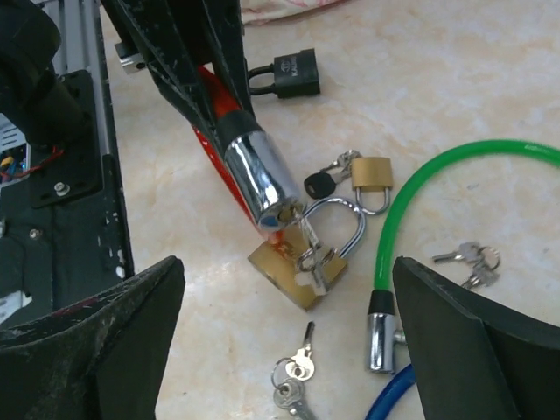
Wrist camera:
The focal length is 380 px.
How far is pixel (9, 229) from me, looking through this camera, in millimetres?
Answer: Roughly 379 millimeters.
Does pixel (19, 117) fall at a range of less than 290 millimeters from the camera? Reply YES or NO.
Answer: NO
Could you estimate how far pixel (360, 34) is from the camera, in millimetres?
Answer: Close to 467 millimeters.
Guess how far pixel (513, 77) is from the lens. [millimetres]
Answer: Its depth is about 394 millimeters.
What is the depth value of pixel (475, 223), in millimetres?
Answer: Looks like 314 millimeters.
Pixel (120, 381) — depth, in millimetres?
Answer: 95 millimeters from the camera.
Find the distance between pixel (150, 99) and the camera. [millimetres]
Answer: The camera is 459 millimeters from pixel (150, 99).
